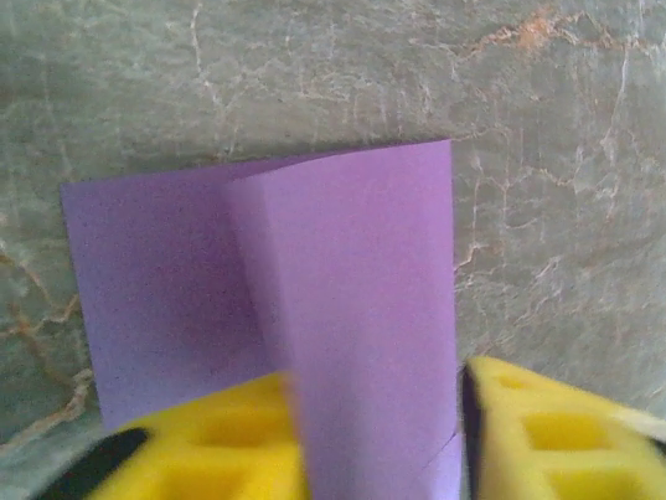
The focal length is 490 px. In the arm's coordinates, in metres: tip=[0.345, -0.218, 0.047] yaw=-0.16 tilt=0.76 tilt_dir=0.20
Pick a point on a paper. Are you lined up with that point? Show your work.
Paper: at (225, 276)
Where the gripper would land, going straight down: (328, 340)
Gap right in the image ~ -0.019 m
Gap up in the image ~ 0.019 m
Image right, in the arm's axes = (cos(yaw), sin(yaw)) = (cos(-0.16), sin(-0.16)) = (0.987, -0.159)
Image up, in the arm's axes = (-sin(yaw), cos(yaw)) = (0.159, 0.987)
Move = gap right * image right + gap up * image up = -0.019 * (0.987, -0.159) + 0.019 * (0.159, 0.987) = (-0.016, 0.022) m
Target = tip + move = (0.345, -0.218) + (-0.016, 0.022) = (0.329, -0.196) m
Length of the move = sqrt((-0.016)**2 + 0.022**2) = 0.027 m
Lined up (within 0.02 m)? 0.027 >= 0.02, so no
